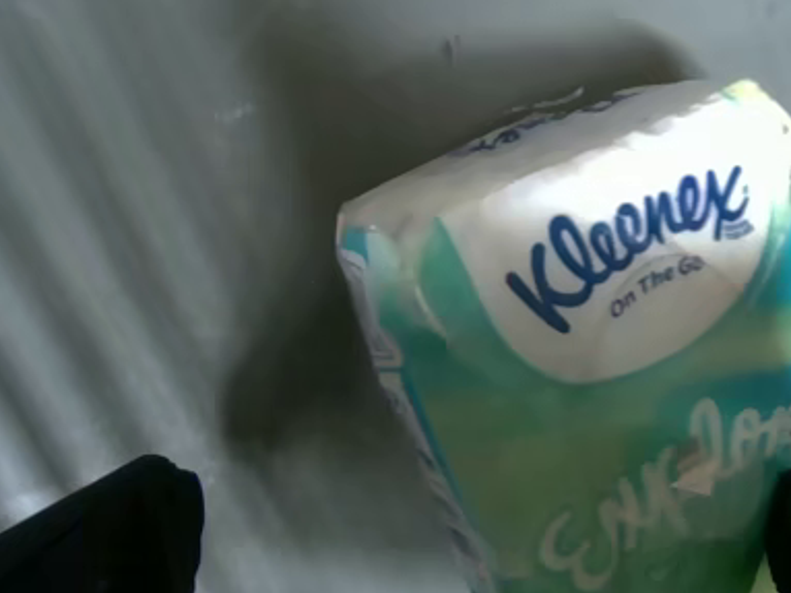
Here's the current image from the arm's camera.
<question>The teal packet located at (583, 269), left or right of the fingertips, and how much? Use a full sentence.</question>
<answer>The side offset from the fingertips to the teal packet located at (583, 269) works out to 1.2 cm right.</answer>
